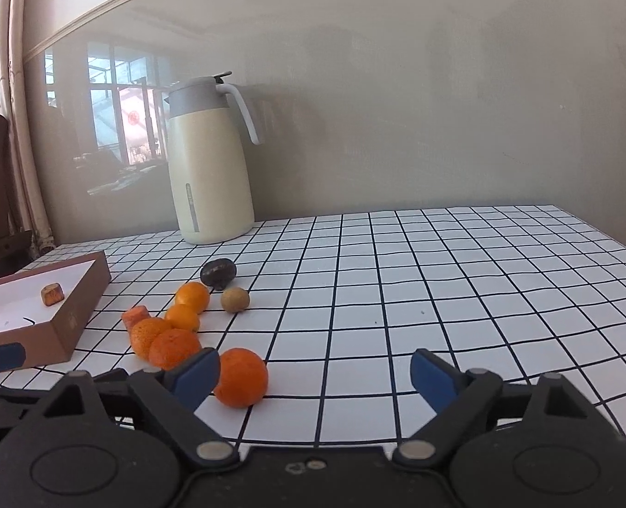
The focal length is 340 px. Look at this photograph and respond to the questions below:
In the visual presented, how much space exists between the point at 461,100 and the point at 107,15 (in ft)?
2.508

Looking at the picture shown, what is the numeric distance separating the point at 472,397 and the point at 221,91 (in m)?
0.526

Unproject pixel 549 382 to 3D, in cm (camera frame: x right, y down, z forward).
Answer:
(6.4, 3.4, 7.2)

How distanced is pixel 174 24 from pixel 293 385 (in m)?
0.681

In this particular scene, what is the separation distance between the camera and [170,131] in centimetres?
48.7

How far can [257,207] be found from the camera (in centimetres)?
64.2

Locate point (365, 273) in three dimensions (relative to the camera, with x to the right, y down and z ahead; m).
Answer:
(0.057, 0.021, 0.372)

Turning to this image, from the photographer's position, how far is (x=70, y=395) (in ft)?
0.223

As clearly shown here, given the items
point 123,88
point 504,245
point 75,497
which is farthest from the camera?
point 123,88

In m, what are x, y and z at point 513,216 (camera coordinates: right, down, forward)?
(0.332, -0.066, 0.499)

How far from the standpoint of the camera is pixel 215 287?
37.3cm

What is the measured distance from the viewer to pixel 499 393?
2.97 inches

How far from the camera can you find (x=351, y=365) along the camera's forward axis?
0.233m

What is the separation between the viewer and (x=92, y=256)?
0.423m

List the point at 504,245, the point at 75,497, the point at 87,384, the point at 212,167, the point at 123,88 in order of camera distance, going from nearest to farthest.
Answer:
the point at 75,497 → the point at 87,384 → the point at 504,245 → the point at 212,167 → the point at 123,88

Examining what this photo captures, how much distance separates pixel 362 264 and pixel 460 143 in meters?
0.335

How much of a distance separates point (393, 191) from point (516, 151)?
253 millimetres

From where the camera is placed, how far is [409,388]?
0.203 metres

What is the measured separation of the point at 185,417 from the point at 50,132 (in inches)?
35.97

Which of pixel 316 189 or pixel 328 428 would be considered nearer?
pixel 328 428

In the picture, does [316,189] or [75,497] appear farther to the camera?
[316,189]

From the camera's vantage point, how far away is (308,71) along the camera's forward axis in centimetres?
54.5

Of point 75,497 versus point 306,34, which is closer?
point 75,497
